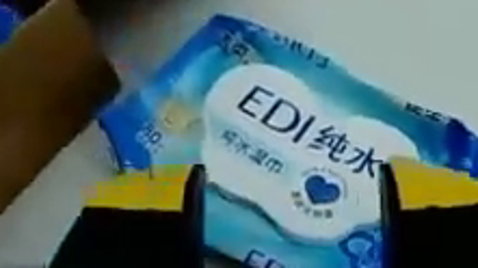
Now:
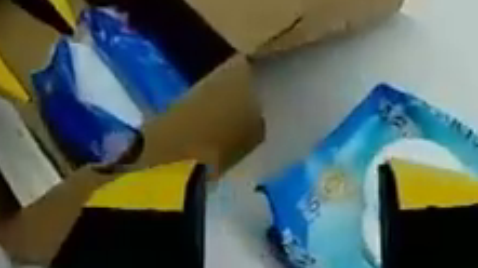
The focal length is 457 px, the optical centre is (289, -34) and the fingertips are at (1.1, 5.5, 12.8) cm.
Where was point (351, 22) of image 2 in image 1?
out of view
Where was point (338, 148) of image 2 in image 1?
[175, 78]
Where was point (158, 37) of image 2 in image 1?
[19, 4]
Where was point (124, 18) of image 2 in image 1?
out of view
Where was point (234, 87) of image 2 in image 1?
[62, 24]
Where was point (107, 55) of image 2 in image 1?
out of view
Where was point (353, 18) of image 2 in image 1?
out of view
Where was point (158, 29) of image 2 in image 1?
out of view
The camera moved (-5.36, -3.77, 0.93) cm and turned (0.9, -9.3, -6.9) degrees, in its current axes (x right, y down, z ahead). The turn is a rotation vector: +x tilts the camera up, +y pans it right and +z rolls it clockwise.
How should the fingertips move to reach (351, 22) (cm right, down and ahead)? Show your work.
Match in image 1: out of view, so can't triangulate
Estimated depth ~ 26.9 cm
Right of the camera = (x - centre x) * depth / focal length = (351 - 289) * 26.9 / 457 = 3.6 cm
Down from the camera = (y - centre y) * depth / focal length = (22 - (-34)) * 26.9 / 457 = 3.3 cm
From the fingertips = (right, down, depth) - fingertips = (3.6, 3.3, 26.9) - (1.1, 5.5, 12.8) = (2.5, -2.2, 14.1) cm
Is that point where the fingertips would close? no
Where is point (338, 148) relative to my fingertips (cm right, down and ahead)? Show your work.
Match in image 1: (175, 78)
Lens distortion: too large to triangulate
Estimated depth ~ 22.2 cm
Right of the camera ~ 2.5 cm
Down from the camera ~ 9.4 cm
From the fingertips = (right, down, depth) - fingertips = (2.5, 9.4, 22.2) - (1.1, 5.5, 12.8) = (1.4, 3.9, 9.4) cm
Is that point where the fingertips would close? no
